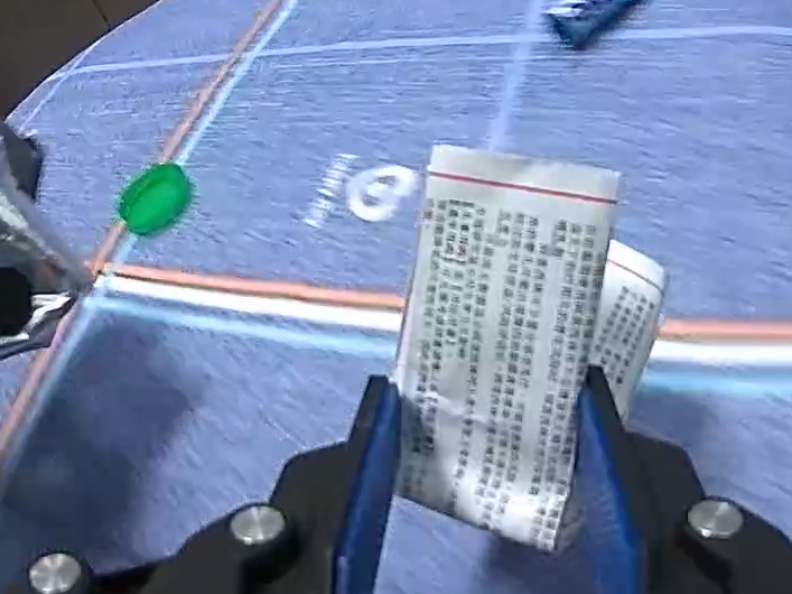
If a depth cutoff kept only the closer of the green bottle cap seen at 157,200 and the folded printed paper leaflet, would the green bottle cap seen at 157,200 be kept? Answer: no
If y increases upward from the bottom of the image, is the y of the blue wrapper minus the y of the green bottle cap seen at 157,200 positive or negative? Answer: positive
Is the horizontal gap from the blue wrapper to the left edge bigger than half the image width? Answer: yes
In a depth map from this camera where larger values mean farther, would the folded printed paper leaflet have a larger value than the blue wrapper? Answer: no
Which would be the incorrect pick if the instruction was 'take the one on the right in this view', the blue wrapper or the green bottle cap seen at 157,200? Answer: the green bottle cap
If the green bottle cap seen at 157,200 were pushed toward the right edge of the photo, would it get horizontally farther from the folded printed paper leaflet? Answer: no
